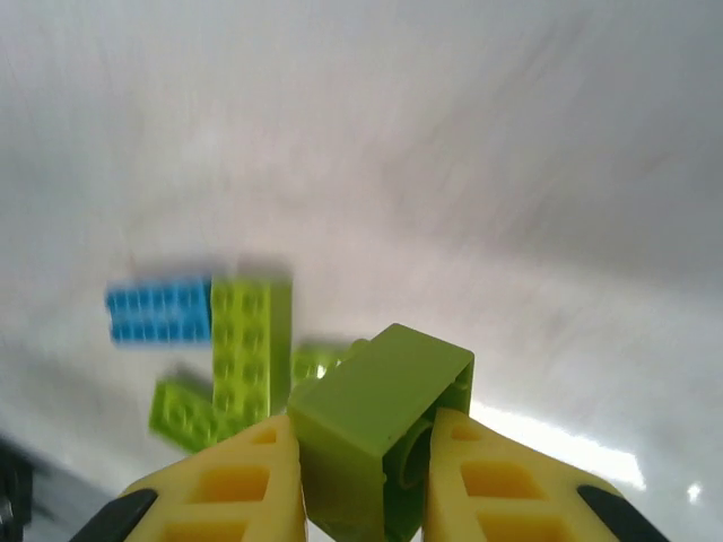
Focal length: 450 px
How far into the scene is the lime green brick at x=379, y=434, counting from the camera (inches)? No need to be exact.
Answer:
3 in
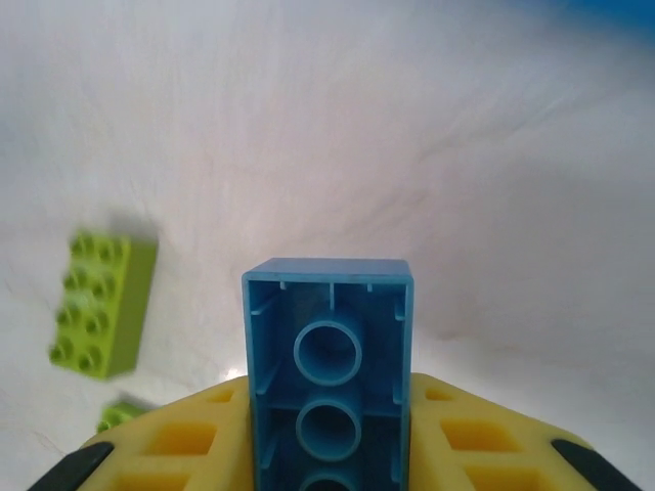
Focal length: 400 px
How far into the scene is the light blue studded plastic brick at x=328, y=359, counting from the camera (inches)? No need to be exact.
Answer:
3 in
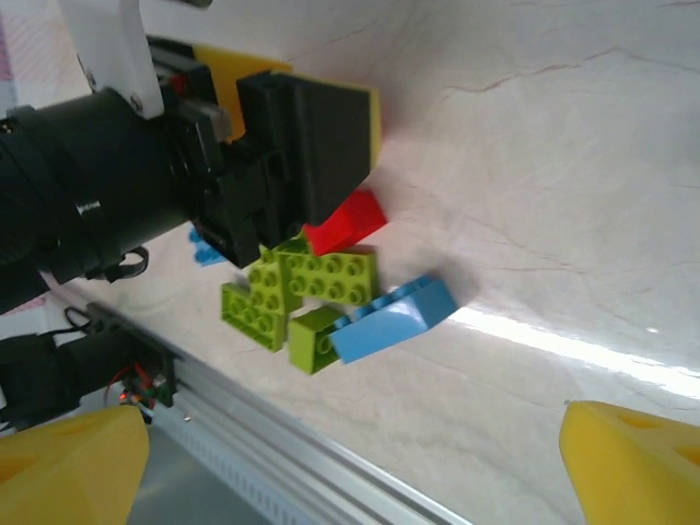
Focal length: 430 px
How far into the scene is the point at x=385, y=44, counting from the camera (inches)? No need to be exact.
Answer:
8 in
